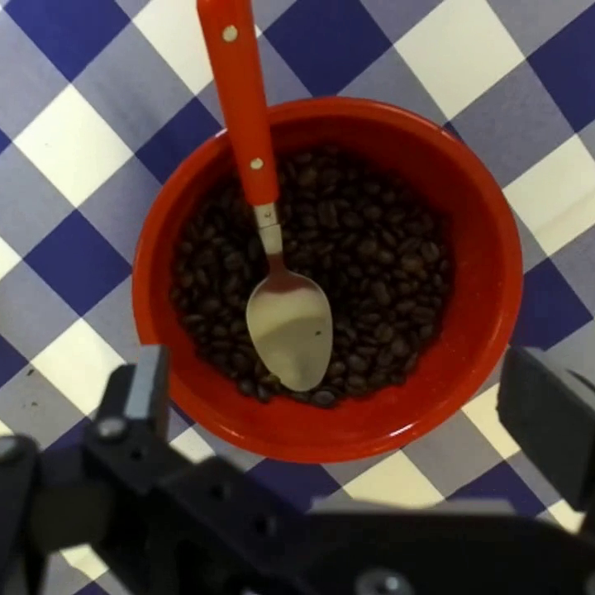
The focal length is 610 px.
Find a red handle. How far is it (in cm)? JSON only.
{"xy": [255, 143], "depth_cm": 21.8}
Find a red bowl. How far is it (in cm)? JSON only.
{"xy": [296, 432], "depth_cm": 28.8}
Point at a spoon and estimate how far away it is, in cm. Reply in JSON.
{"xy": [288, 308], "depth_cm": 29.8}
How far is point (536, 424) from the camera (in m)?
0.14
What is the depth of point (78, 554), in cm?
38.5
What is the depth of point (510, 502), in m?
0.36
